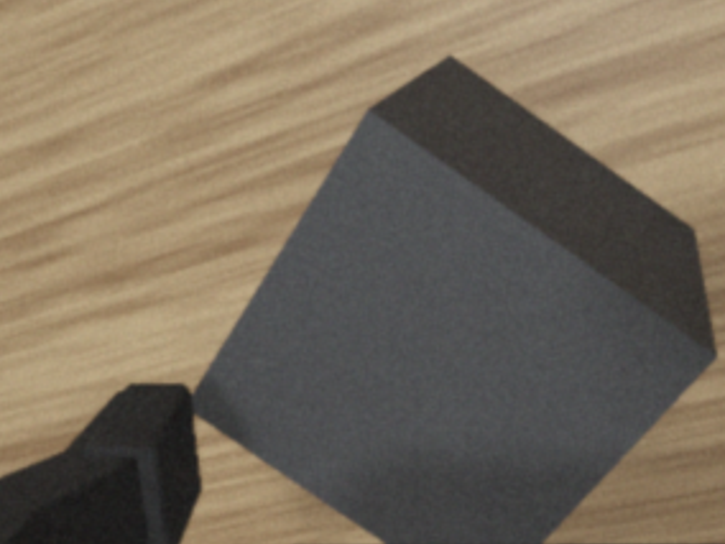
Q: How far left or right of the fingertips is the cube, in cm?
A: Left 0.6 cm.
